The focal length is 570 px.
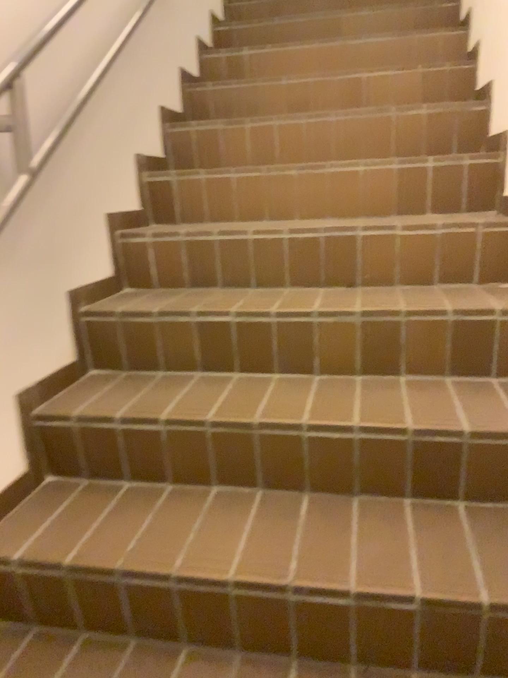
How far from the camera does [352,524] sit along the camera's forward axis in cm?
114

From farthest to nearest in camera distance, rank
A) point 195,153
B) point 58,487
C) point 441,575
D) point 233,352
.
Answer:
point 195,153 → point 233,352 → point 58,487 → point 441,575

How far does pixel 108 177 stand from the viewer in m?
1.79

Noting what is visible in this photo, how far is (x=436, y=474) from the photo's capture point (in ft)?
3.86

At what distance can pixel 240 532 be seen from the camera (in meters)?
1.13

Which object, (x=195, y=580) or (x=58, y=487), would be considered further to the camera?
(x=58, y=487)

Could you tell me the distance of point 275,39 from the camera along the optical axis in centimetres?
284

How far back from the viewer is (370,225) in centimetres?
162

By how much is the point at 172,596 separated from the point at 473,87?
1972 mm

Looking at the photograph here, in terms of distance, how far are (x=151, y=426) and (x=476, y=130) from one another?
61.3 inches

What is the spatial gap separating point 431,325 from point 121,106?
1246 millimetres

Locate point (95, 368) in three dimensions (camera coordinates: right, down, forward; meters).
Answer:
(-0.44, 0.10, 1.57)

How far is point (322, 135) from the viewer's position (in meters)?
2.14

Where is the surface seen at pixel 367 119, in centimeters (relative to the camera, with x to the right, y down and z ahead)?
(44, -81, 216)

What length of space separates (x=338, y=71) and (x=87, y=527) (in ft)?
7.08

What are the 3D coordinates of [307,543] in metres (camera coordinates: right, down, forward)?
(0.10, 0.40, 1.09)

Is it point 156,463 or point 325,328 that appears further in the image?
point 325,328

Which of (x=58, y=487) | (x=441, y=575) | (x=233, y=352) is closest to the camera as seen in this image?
(x=441, y=575)

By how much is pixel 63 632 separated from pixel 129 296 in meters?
0.87

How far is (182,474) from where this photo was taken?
1.29m

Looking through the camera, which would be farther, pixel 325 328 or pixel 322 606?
pixel 325 328

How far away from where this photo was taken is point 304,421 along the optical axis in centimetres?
120

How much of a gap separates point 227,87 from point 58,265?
4.71ft
